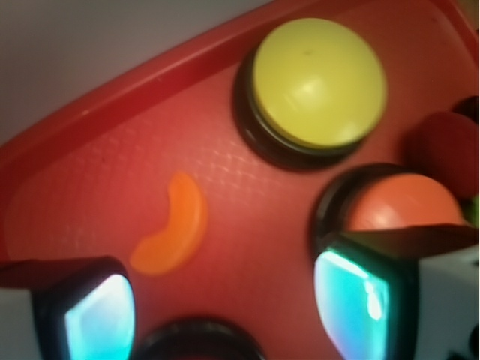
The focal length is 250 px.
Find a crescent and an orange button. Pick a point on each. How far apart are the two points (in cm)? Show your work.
Crescent: pixel (175, 229), depth ≈ 13.6 cm
Orange button: pixel (401, 203), depth ≈ 11.8 cm
Gap across the image ≈ 11.6 cm
Depth gap = 13.6 - 11.8 = 1.8 cm
Distance = √(gap across the image² + depth gap²) = √(11.6² + 1.8²) = 11.7 cm
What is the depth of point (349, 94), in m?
0.119
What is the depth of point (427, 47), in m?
0.168
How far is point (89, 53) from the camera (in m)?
0.140
